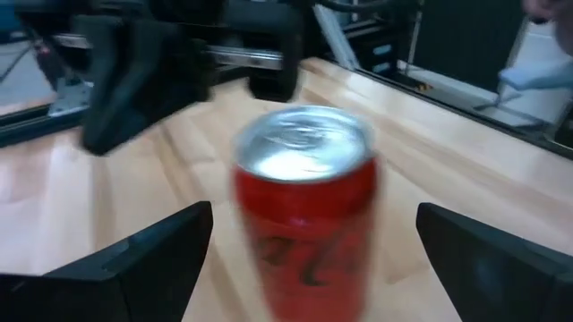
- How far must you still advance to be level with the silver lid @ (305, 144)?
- approximately 2.0 centimetres
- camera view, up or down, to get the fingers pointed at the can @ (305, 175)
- up
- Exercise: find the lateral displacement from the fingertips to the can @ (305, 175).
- left 0.4 centimetres
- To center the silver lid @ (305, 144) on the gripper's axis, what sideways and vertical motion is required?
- left 0.3 centimetres / up 2.2 centimetres
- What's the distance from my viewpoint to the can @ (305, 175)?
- approximately 10.5 centimetres
